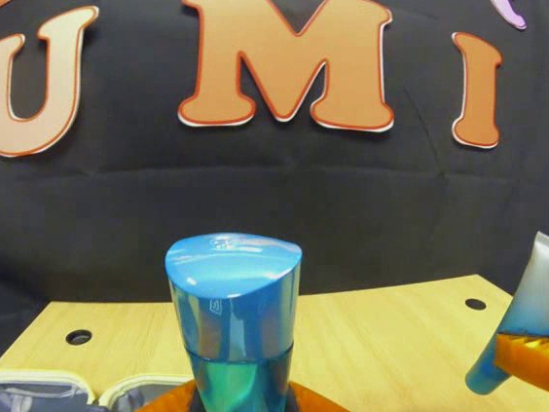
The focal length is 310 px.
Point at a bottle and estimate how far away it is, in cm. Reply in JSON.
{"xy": [237, 344], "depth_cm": 8.6}
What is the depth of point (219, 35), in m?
0.418
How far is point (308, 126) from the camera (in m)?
0.515
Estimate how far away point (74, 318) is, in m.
0.616
